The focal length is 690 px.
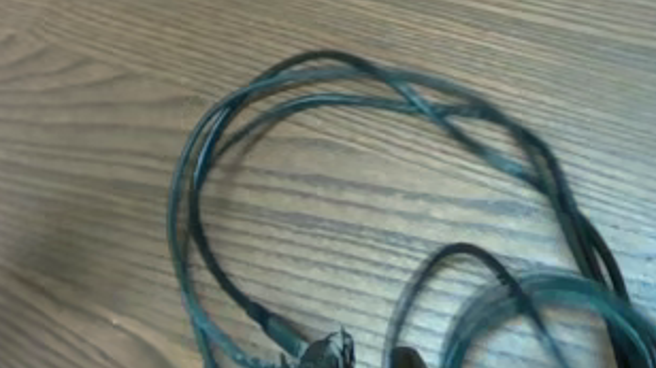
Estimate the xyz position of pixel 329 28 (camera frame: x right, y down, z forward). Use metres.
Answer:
(0.001, -0.086, 0.375)

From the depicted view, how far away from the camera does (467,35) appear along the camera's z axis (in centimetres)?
35.0

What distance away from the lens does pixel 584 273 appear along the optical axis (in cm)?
29.9

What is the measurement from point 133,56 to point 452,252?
219 millimetres

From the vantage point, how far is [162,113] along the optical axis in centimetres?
38.9

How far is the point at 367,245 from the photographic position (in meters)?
0.332

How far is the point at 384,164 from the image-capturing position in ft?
1.122

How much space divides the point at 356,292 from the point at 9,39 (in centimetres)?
27.8

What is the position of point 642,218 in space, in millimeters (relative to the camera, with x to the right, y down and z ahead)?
(140, 15, 299)

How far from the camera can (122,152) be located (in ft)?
1.273

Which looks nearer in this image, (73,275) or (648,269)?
(648,269)

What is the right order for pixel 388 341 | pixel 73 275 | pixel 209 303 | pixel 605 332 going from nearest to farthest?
pixel 605 332
pixel 388 341
pixel 209 303
pixel 73 275

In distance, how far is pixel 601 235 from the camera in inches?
11.88

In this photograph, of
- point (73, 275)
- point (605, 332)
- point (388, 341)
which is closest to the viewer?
point (605, 332)

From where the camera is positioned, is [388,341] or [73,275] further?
[73,275]

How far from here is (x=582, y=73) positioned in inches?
12.86

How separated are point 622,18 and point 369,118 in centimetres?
13.7

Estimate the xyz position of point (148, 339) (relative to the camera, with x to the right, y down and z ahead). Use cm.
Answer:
(-8.6, 7.5, 35.0)

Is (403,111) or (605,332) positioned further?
(403,111)

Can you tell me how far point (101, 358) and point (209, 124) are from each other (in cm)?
12.8

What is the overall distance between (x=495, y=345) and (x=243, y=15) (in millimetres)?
225

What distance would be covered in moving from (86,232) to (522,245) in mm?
226

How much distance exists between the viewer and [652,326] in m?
0.285
